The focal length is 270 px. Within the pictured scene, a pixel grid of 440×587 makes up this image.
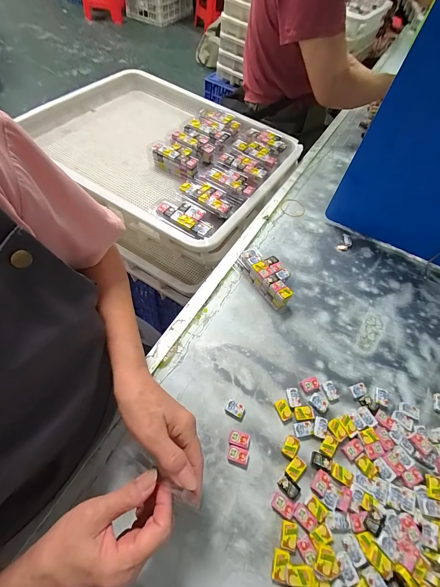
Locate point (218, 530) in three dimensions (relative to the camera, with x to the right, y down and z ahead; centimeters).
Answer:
(-0.2, 28.3, 32.6)

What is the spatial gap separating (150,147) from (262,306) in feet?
1.640

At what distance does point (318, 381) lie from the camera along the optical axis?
0.423 meters

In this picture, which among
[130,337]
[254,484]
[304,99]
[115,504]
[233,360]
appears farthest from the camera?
[304,99]

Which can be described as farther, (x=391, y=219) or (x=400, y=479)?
(x=391, y=219)

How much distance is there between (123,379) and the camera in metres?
0.284

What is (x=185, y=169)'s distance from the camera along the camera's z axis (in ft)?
2.204

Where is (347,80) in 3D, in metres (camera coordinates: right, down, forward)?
(0.330, -0.550, 0.703)

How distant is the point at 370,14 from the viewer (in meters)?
1.101

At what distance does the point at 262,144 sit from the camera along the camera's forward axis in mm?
743

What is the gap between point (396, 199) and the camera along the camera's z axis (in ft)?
1.962

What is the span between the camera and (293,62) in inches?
28.77

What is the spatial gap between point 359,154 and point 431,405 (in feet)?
1.444

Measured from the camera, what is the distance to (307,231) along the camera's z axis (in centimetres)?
60.6

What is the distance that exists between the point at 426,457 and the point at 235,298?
1.177ft

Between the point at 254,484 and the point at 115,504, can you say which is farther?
the point at 254,484

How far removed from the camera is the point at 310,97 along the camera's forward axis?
0.809m

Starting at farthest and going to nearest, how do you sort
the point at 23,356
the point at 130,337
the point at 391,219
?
the point at 391,219 → the point at 130,337 → the point at 23,356

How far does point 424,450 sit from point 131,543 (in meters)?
0.383

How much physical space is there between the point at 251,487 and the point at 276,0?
1.062m

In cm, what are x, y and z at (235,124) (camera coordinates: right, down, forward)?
(4.3, -47.6, 76.5)

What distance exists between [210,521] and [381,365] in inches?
13.45

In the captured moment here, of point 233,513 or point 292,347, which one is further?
point 292,347
